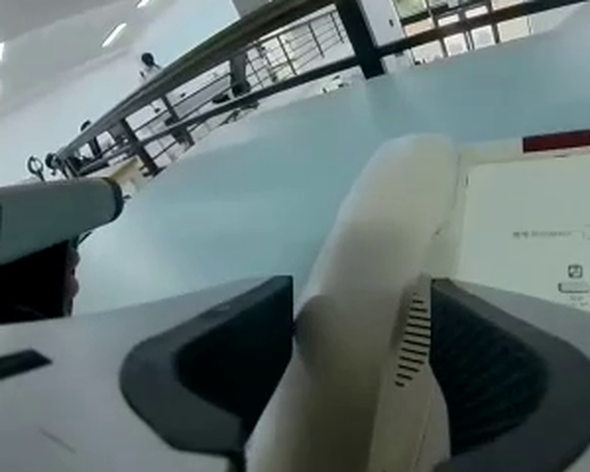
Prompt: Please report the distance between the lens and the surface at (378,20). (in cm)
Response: Somewhere near 580.5 centimetres.

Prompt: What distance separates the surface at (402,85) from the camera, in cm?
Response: 50.4 centimetres from the camera.

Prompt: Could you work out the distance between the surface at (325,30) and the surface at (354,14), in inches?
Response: Around 252.1 inches.

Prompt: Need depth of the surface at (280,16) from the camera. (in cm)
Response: 66.9 centimetres.

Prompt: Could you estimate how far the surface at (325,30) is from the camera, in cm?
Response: 556.6 centimetres.

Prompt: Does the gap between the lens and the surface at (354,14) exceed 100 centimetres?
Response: no

